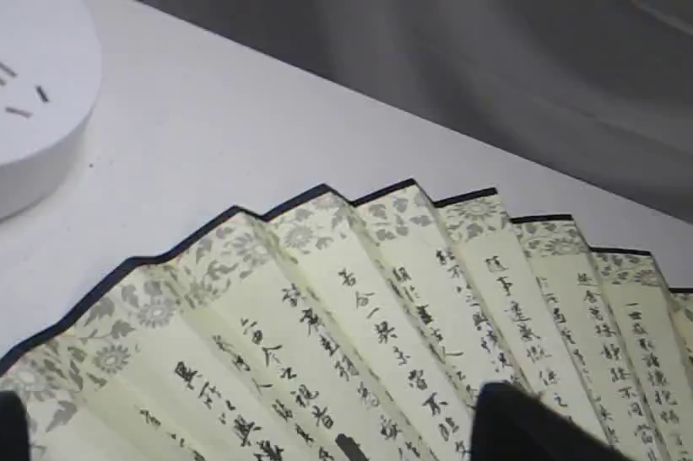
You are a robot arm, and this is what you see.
Input: Please indicate whether the gripper jaws are to the right or left of the folding fan near <273, 359> in the image.
Output: Left.
Input: State whether the folding fan near <273, 359> lies to the right or left of the leaf near <101, 308> as seen in the image.
Output: Right.
